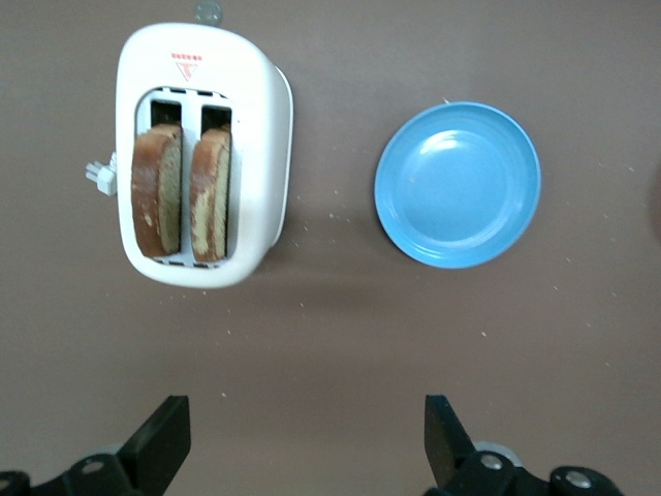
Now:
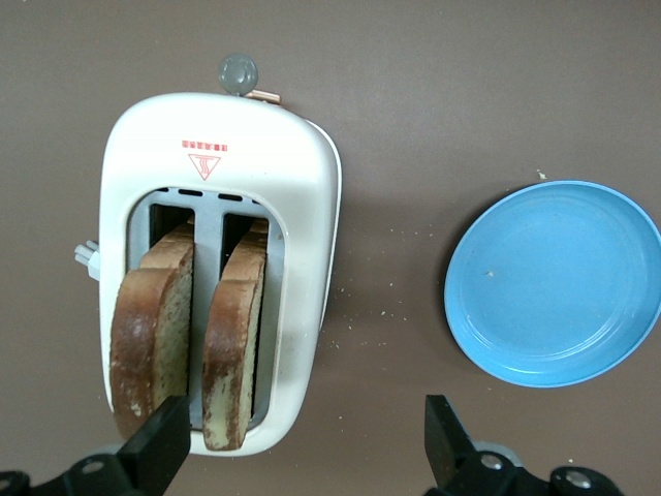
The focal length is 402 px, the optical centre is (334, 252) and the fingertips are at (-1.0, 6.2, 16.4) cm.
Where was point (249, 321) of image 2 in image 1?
[219, 163]
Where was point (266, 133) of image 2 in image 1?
[227, 48]
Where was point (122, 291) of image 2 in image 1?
[137, 143]
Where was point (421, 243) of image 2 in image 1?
[358, 158]
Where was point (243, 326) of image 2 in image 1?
[214, 162]
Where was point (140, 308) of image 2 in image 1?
[149, 154]
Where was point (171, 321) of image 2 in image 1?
[168, 172]
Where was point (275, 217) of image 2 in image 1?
[235, 106]
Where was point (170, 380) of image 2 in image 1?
[169, 217]
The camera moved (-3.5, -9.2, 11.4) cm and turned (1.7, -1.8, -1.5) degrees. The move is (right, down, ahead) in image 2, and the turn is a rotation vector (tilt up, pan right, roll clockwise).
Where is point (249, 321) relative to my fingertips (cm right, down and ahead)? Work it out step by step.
In image 1: (219, 163)
Lens distortion: small
Corrected for the turn = (219, 163) rotated by (-1.7, 1.8, 1.5) degrees = (235, 173)
Parallax in y = 173 - 321 = -148 px
Pixels from centre = 173 - 252 = -79 px
Depth = (focal length * move down - pixels from centre * move ahead) / parallax = (402 * (-9.2) - (-79) * 11.4) / (-148) = (-3698.4 - (-900.6)) / (-148) = -2797.8 / (-148) = 18.9 cm
Right of the camera = (x - centre x) * depth / focal length = (249 - 334) * 18.9 / 402 = -4.0 cm
Down from the camera = (y - centre y) * depth / focal length = (321 - 252) * 18.9 / 402 = 3.2 cm
From the fingertips = (right, down, depth) - fingertips = (-4.0, 3.2, 18.9) - (-1.0, 6.2, 16.4) = (-3.0, -3.0, 2.5) cm
Would the fingertips close on that exact spot? no
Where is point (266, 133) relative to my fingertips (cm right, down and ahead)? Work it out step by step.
In image 1: (227, 48)
Lens distortion: small
Corrected for the turn = (227, 48) rotated by (-1.7, 1.8, 1.5) degrees = (247, 62)
Parallax in y = 62 - 133 = -71 px
Pixels from centre = 62 - 252 = -190 px
Depth = (focal length * move down - pixels from centre * move ahead) / parallax = (402 * (-9.2) - (-190) * 11.4) / (-71) = (-3698.4 - (-2166)) / (-71) = -1532.4 / (-71) = 21.6 cm
Right of the camera = (x - centre x) * depth / focal length = (266 - 334) * 21.6 / 402 = -3.7 cm
Down from the camera = (y - centre y) * depth / focal length = (133 - 252) * 21.6 / 402 = -6.4 cm
From the fingertips = (right, down, depth) - fingertips = (-3.7, -6.4, 21.6) - (-1.0, 6.2, 16.4) = (-2.7, -12.6, 5.2) cm
Would the fingertips close on that exact spot? no
